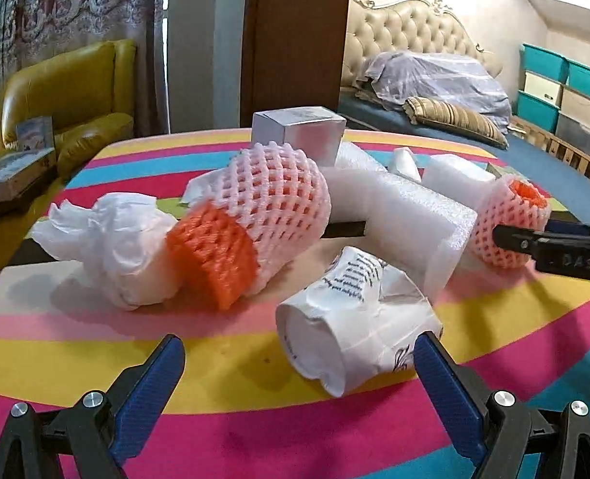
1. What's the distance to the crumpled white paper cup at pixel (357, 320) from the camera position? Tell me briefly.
About 4.4in from the camera.
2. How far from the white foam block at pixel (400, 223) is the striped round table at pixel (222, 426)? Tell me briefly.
Straight line: 6.8in.
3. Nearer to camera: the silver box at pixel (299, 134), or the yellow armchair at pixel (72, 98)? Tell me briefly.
Closer: the silver box
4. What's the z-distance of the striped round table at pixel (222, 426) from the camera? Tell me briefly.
Depth: 4.6in.
